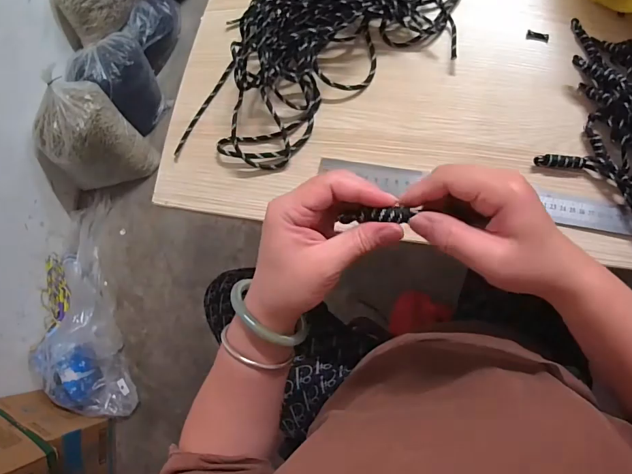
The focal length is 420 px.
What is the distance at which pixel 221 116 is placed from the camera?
452 millimetres

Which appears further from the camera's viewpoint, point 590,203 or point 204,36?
point 204,36

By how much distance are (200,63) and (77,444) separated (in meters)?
1.254

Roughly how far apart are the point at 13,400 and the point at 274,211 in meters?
1.429

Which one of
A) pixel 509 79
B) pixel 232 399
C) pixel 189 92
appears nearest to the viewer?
pixel 232 399

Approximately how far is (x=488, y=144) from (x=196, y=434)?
39.0 centimetres

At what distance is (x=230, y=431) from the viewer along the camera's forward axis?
0.336 metres

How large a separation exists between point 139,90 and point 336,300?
0.880 metres

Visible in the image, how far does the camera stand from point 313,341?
1.961 ft

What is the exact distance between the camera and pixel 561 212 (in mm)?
343

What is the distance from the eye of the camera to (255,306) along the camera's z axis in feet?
0.992

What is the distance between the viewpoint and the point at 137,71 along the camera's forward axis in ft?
3.861

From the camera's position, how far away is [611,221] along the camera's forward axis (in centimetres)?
32.5

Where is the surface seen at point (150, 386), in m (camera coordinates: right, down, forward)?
(-0.553, 0.498, 1.256)

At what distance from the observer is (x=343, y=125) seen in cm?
41.2

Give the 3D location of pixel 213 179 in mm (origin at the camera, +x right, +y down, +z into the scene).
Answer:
(-112, -61, 447)

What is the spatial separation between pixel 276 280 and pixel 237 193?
17.5 centimetres

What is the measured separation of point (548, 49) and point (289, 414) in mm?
556

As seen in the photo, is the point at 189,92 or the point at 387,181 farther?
the point at 189,92

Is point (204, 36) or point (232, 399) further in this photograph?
point (204, 36)

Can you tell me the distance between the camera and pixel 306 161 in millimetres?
417

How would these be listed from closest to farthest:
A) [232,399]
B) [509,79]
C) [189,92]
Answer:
[232,399] → [509,79] → [189,92]

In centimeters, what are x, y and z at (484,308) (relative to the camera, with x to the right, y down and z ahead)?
(23.0, 10.2, 54.1)
